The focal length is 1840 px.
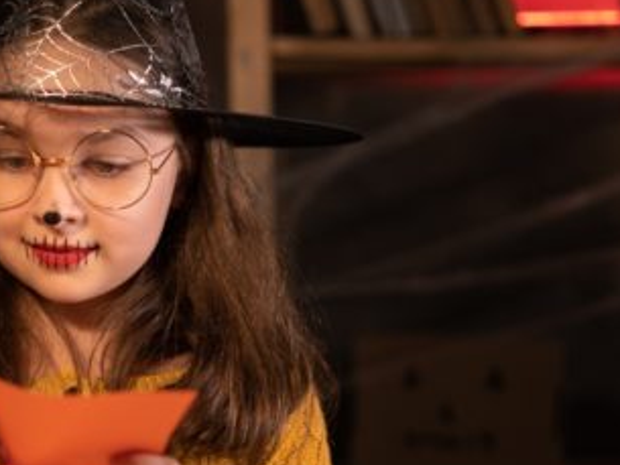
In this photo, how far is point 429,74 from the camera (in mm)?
3031

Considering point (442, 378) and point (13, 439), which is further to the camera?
point (442, 378)

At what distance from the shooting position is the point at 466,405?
2.77 metres

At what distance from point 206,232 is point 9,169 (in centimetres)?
25

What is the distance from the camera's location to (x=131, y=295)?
168 centimetres

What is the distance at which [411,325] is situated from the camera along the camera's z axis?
3060 millimetres

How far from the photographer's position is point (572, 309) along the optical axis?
121 inches

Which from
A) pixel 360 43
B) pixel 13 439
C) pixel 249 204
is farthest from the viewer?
pixel 360 43

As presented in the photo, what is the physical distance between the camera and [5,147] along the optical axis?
152cm

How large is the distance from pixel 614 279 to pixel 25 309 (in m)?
1.57

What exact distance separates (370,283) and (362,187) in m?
0.16

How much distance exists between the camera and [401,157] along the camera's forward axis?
9.99 feet

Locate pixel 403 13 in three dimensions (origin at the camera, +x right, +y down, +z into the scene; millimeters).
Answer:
(139, -326, 2740)

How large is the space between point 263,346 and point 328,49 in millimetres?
1084

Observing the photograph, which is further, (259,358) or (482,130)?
(482,130)

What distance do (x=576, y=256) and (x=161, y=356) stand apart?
1501 mm

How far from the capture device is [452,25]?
2.76m

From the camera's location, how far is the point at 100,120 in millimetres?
1521

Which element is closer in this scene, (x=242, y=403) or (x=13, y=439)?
(x=13, y=439)

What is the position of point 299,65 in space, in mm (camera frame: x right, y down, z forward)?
(-15, -249, 2757)

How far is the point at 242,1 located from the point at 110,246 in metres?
1.23

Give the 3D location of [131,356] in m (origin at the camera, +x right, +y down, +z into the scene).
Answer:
(-0.16, 0.11, 1.65)

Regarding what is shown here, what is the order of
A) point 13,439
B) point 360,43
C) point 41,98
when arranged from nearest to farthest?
point 13,439
point 41,98
point 360,43
